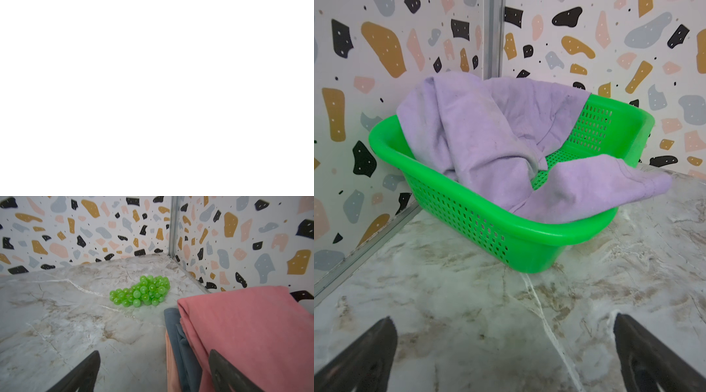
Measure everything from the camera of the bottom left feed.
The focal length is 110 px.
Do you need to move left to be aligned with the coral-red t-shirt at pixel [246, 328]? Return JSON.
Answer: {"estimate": false}
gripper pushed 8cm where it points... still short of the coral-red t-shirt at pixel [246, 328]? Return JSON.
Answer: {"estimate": false}
